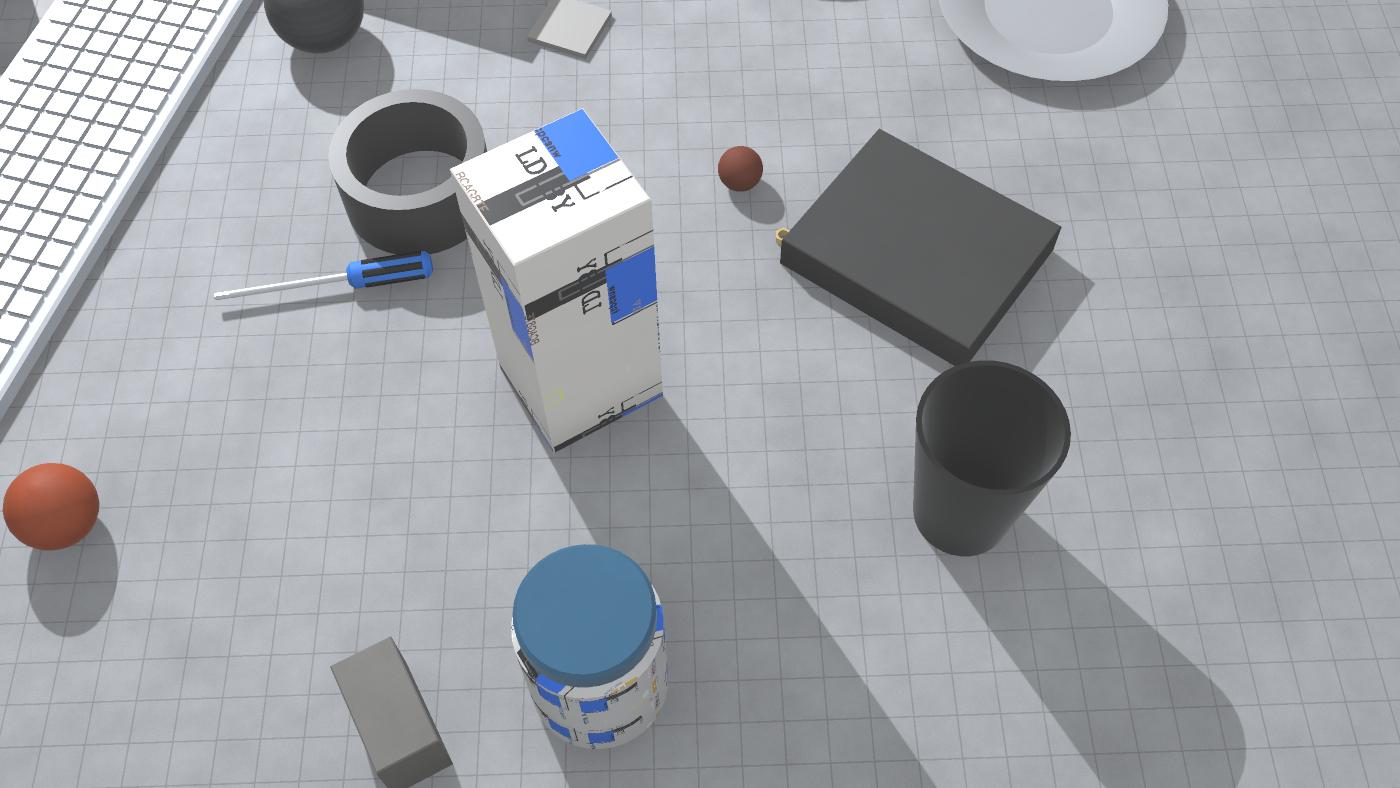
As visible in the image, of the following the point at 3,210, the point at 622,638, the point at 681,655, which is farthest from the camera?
the point at 3,210

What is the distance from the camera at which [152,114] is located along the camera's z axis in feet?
3.018

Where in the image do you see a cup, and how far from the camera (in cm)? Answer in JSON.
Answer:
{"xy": [983, 448], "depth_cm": 77.5}

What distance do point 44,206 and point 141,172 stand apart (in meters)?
0.063

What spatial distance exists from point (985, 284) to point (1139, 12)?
0.279m

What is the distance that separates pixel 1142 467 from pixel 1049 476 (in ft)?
0.476

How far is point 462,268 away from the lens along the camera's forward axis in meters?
0.876

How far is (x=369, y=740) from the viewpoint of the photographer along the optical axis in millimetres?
680

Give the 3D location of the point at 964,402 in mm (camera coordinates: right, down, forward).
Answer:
(143, 5, 742)

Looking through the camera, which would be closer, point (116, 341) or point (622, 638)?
point (622, 638)

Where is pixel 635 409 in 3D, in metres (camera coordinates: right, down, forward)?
(-0.039, 0.009, 0.822)

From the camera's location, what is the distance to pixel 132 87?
0.932 m

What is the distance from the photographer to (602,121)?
0.937 metres

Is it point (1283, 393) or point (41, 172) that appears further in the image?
point (41, 172)

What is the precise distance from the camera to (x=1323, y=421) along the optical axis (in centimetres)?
81.7

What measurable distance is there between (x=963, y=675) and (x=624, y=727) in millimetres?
187

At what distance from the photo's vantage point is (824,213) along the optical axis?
863 millimetres

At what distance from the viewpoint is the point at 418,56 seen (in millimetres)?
968
